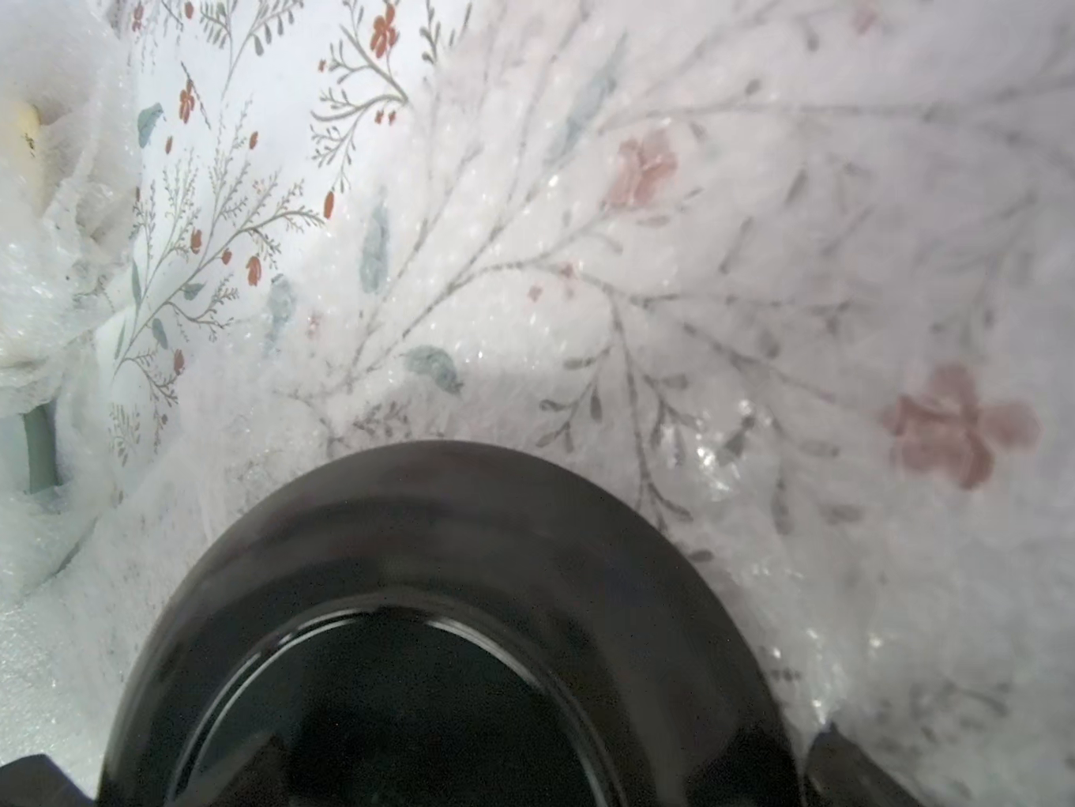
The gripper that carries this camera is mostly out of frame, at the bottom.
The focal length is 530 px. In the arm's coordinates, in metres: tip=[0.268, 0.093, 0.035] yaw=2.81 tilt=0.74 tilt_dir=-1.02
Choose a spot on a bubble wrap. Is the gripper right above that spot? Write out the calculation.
Bubble wrap: at (873, 278)
Going straight down, the gripper lands at: (630, 703)
Error right in the image ≈ 0.046 m
Error up in the image ≈ 0.080 m
Image right, in the arm's axes = (cos(yaw), sin(yaw)) = (cos(2.81), sin(2.81)) = (-0.946, 0.326)
Image up, in the arm's axes = (-sin(yaw), cos(yaw)) = (-0.326, -0.946)
Move = error right × image right + error up × image up = 0.046 × (-0.946, 0.326) + 0.080 × (-0.326, -0.946) = (-0.070, -0.061) m
Target = tip + move = (0.268, 0.093) + (-0.070, -0.061) = (0.198, 0.032) m
Length of the move = √((-0.070)² + (-0.061)²) = 0.093 m
Lined up (within 0.02 m)? 0.093 ≥ 0.02, so no
